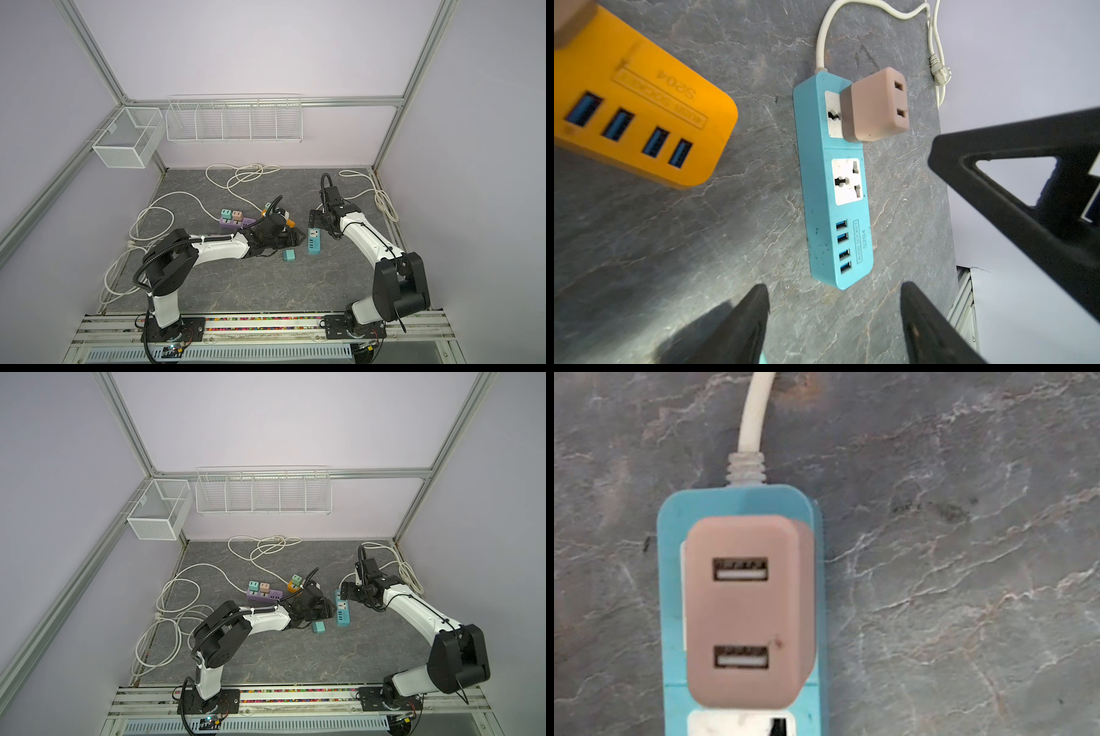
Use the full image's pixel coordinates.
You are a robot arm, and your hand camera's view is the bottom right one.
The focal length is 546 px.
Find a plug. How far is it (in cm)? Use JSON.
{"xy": [747, 609], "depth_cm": 11.9}
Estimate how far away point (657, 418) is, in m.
0.20
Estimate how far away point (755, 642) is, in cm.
11.8
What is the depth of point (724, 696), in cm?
12.0
